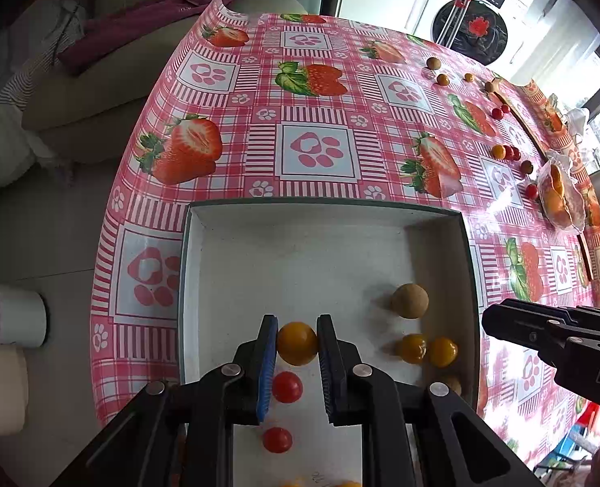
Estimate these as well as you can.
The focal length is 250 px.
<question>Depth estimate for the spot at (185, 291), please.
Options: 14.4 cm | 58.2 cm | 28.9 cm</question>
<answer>14.4 cm</answer>
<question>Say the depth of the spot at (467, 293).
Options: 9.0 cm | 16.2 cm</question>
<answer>16.2 cm</answer>
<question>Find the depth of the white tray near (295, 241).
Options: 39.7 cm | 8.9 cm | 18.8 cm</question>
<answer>18.8 cm</answer>
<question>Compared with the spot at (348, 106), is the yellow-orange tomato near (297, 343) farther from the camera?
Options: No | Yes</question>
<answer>No</answer>
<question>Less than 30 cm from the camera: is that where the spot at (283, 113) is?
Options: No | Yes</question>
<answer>Yes</answer>
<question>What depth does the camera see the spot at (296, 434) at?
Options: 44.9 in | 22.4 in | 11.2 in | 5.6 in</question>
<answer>5.6 in</answer>
